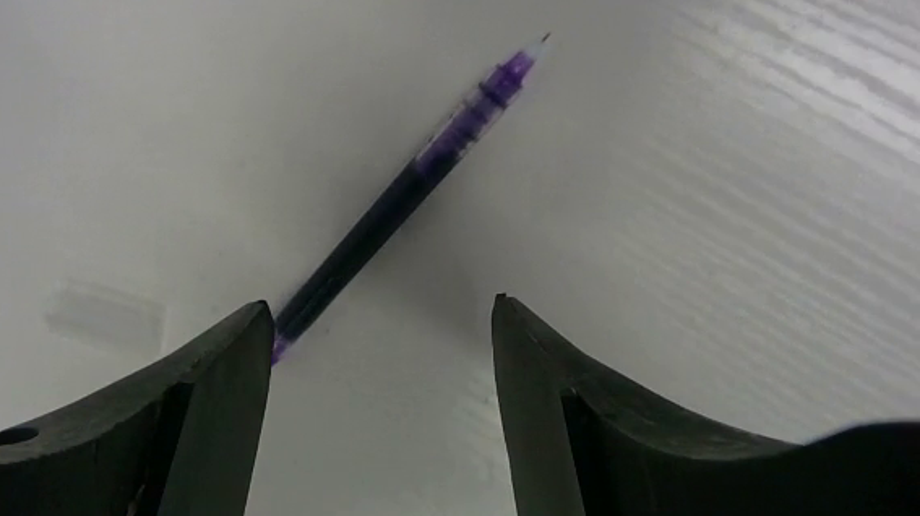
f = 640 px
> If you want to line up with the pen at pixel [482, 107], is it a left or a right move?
Right.
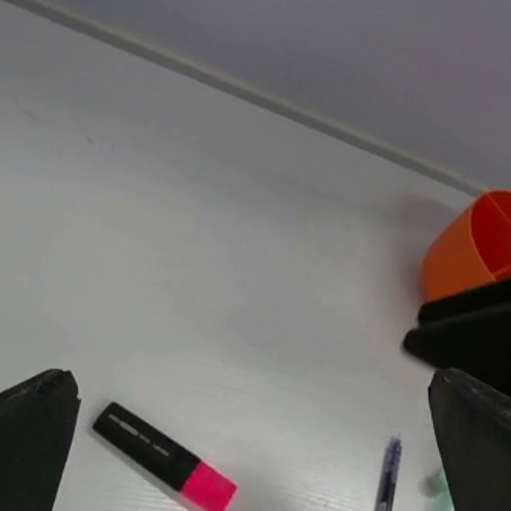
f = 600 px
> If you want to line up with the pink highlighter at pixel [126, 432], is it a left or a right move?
Left.
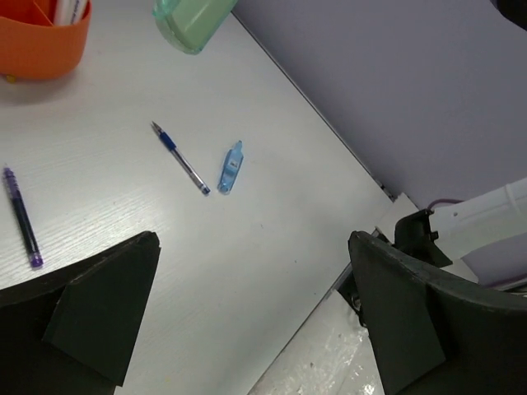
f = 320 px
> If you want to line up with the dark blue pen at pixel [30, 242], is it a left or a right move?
Left.
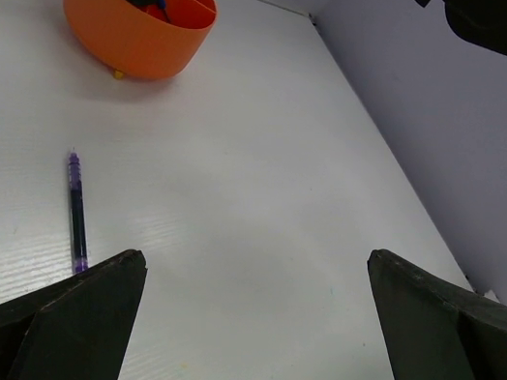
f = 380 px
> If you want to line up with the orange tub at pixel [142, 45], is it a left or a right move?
Left.
